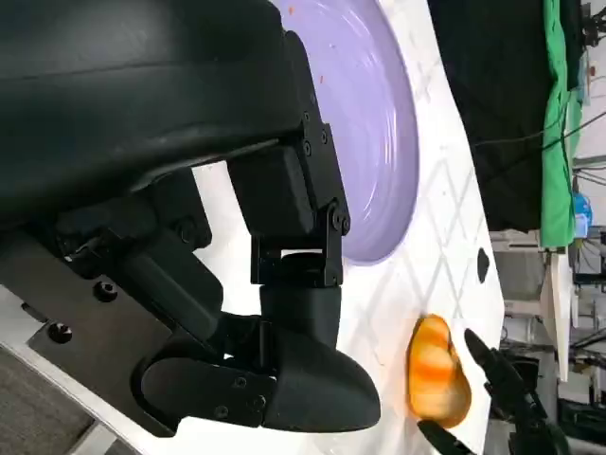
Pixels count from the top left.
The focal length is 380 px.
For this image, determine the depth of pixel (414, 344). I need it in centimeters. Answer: 37.9 centimeters.
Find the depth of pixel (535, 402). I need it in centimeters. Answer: 32.9 centimeters.
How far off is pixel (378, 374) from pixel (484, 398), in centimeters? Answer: 37.2 centimeters.
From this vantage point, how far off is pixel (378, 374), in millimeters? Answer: 332 millimeters.
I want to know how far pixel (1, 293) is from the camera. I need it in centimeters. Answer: 12.8 centimeters.
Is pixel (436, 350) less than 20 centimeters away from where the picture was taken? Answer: No.
